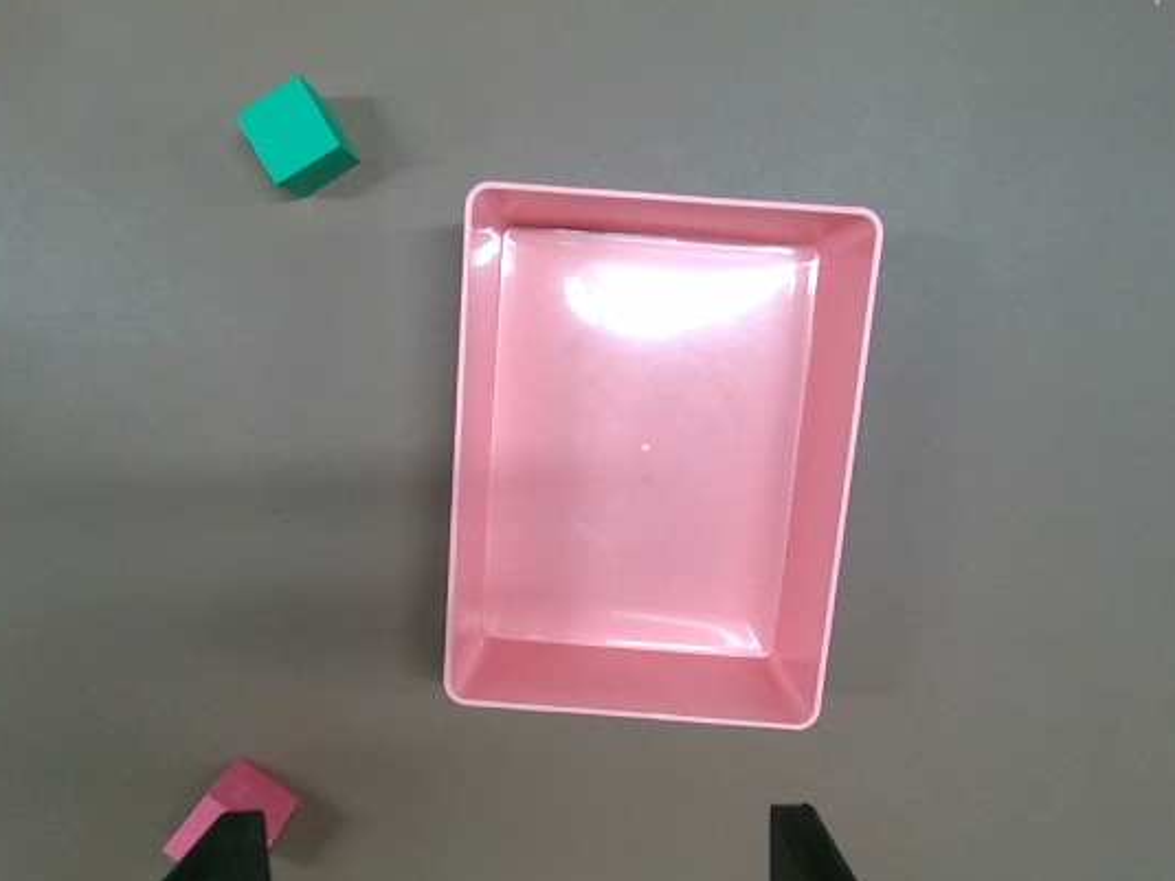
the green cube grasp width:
53 mm
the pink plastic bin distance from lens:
599 mm
